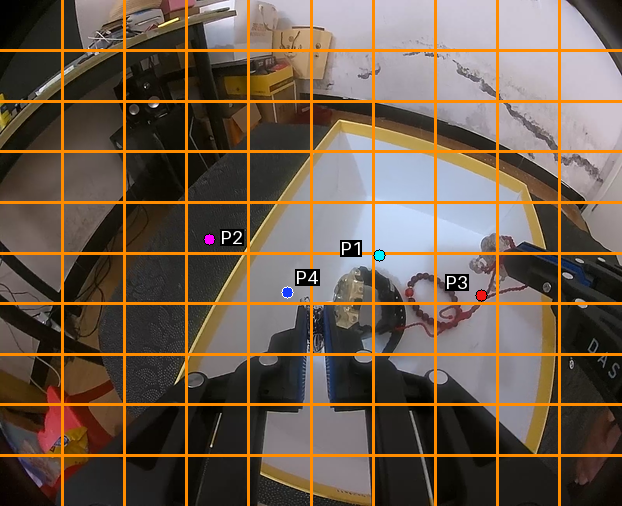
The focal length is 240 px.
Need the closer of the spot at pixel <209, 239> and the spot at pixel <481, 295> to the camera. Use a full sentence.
The nearer to the camera, of the spot at pixel <209, 239> and the spot at pixel <481, 295>, is the spot at pixel <481, 295>.
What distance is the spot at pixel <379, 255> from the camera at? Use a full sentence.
The estimated depth of the spot at pixel <379, 255> from the camera is 265 millimeters.
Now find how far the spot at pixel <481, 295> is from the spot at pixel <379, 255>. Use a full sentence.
Measured in 3D, the distance from the spot at pixel <379, 255> to the spot at pixel <481, 295> is 141 millimeters.
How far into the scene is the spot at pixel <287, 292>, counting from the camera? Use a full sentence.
The depth of the spot at pixel <287, 292> is 242 millimeters.
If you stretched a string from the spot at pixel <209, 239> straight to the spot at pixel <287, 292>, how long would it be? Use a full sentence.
In the real scene, the spot at pixel <209, 239> and the spot at pixel <287, 292> are separated by 129 millimeters, point to point.
